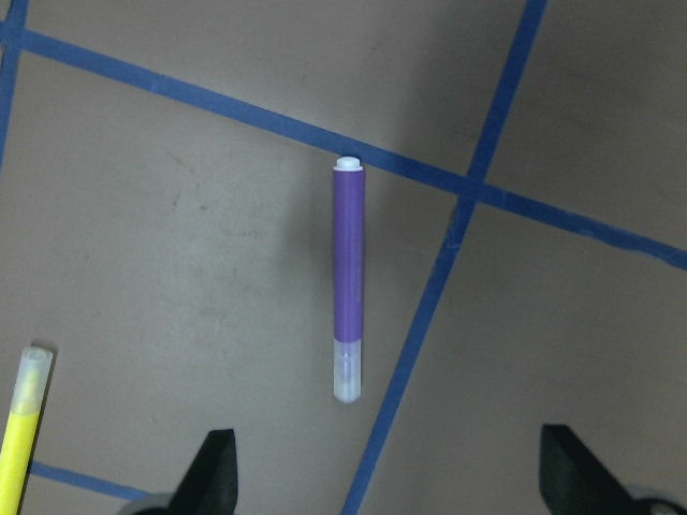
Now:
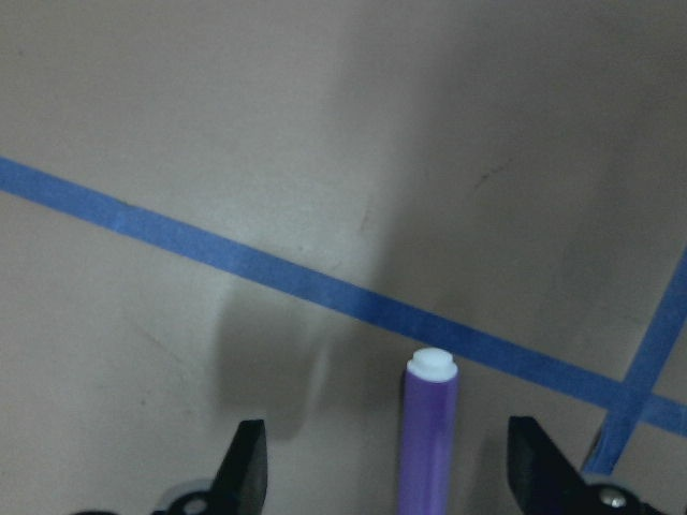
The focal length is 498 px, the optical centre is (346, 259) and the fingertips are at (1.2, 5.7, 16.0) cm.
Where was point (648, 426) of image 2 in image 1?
[483, 204]
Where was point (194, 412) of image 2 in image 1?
[207, 207]
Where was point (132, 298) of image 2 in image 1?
[165, 135]
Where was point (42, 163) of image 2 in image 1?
[105, 49]
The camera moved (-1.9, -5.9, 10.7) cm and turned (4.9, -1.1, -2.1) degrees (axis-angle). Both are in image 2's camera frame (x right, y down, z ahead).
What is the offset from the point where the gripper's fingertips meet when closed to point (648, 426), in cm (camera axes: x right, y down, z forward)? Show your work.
In image 1: (483, 204)
Lens distortion: small
With the camera's turn undone = (483, 204) rotated by (-4.9, 1.1, 2.1) degrees = (494, 252)
Disparity in y = 252 − 426 = -174 px
Pixels from centre = 252 − 259 = -7 px
Depth = (focal length × move down − pixels from centre × move ahead) ÷ disparity = (498 × (-5.9) − (-7) × 10.7) ÷ (-174) = (-2938.2 − (-74.9)) ÷ (-174) = -2863.3 ÷ (-174) = 16.5 cm
Right of the camera = (x − centre x) × depth ÷ focal length = (648 − 346) × 16.5 ÷ 498 = 10.0 cm
Down from the camera = (y − centre y) × depth ÷ focal length = (426 − 259) × 16.5 ÷ 498 = 5.5 cm
From the fingertips = (right, down, depth) − fingertips = (10.0, 5.5, 16.5) − (1.2, 5.7, 16.0) = (8.8, -0.2, 0.5) cm
Between the fingers? no
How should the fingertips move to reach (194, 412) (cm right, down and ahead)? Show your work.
In image 1: (207, 207)
Lens distortion: small
With the camera's turn undone = (207, 207) rotated by (-4.9, 1.1, 2.1) degrees = (219, 245)
Disparity in y = 245 − 412 = -167 px
Pixels from centre = 245 − 259 = -14 px
Depth = (focal length × move down − pixels from centre × move ahead) ÷ disparity = (498 × (-5.9) − (-14) × 10.7) ÷ (-167) = (-2938.2 − (-149.8)) ÷ (-167) = -2788.4 ÷ (-167) = 16.7 cm
Right of the camera = (x − centre x) × depth ÷ focal length = (194 − 346) × 16.7 ÷ 498 = -5.1 cm
Down from the camera = (y − centre y) × depth ÷ focal length = (412 − 259) × 16.7 ÷ 498 = 5.1 cm
From the fingertips = (right, down, depth) − fingertips = (-5.1, 5.1, 16.7) − (1.2, 5.7, 16.0) = (-6.3, -0.6, 0.7) cm
Between the fingers? no
